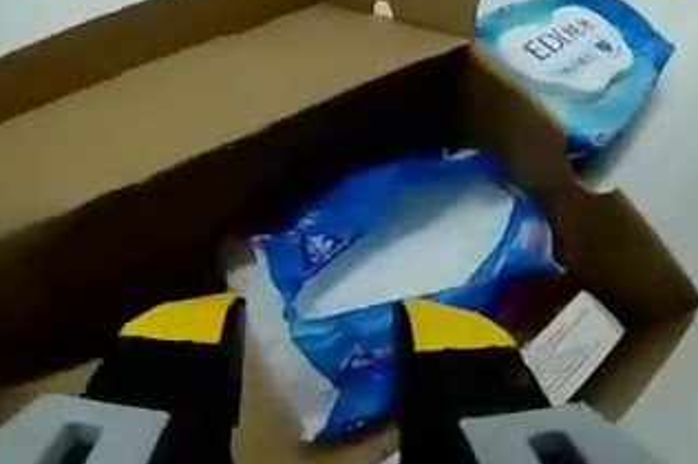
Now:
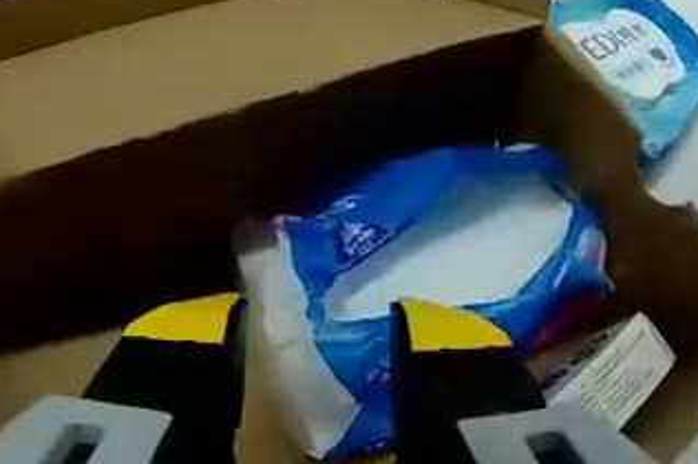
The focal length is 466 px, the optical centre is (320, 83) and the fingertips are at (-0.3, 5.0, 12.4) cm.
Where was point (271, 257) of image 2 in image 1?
[251, 272]
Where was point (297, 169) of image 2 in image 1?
[268, 191]
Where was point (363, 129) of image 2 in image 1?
[318, 153]
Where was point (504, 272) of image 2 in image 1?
[453, 265]
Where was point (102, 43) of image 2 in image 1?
[90, 97]
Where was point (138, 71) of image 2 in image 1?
[127, 123]
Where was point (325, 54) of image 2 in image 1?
[284, 89]
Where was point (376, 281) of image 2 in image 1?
[342, 282]
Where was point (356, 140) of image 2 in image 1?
[314, 163]
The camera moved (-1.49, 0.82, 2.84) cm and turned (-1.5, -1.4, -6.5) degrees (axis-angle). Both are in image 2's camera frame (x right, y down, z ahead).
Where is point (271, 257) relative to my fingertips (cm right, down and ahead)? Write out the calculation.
Match in image 1: (251, 272)
Lens distortion: too large to triangulate
Depth by eye ~ 15.4 cm
Right of the camera ~ -1.7 cm
Down from the camera ~ 6.1 cm
Offset = (right, down, depth) - fingertips = (-1.7, 6.1, 15.4) - (-0.3, 5.0, 12.4) = (-1.4, 1.1, 3.0) cm
Is that point where the fingertips would close? no
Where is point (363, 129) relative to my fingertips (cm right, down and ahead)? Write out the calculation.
Match in image 1: (318, 153)
Lens distortion: small
Without the rotation = (318, 153) rotated by (1.5, 1.4, 6.5) degrees = (322, 141)
Shift in x = 322 - 363 = -41 px
Pixels from centre = 322 - 320 = 2 px
Depth = (focal length * move right - pixels from centre * move ahead) / shift = (466 * (-1.49) - 2 * 2.84) / (-41) = (-694.34 - 5.68) / (-41) = -700.02 / (-41) = 17.1 cm
Right of the camera = (x - centre x) * depth / focal length = (363 - 320) * 17.1 / 466 = 1.6 cm
Down from the camera = (y - centre y) * depth / focal length = (129 - 83) * 17.1 / 466 = 1.7 cm
Offset = (right, down, depth) - fingertips = (1.6, 1.7, 17.1) - (-0.3, 5.0, 12.4) = (1.9, -3.3, 4.7) cm
Is that point where the fingertips would close? no
